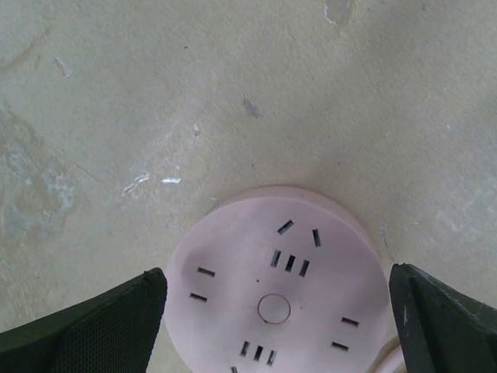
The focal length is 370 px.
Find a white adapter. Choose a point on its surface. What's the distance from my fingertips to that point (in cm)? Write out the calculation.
Where the fingertips would meet: pixel (283, 271), depth ≈ 14.8 cm
White adapter: pixel (277, 305), depth ≈ 16.2 cm
Ahead = object depth − fingertip depth = 16.2 − 14.8 = 1.4 cm
Right of the fingertips ≈ -0.3 cm
Down from the fingertips ≈ 1.7 cm
Total distance = √(ahead² + right² + down²) = √(1.4² + (-0.3)² + 1.7²) = 2.2 cm
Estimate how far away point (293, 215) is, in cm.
15.3
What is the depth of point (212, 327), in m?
0.165
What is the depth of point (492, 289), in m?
0.184
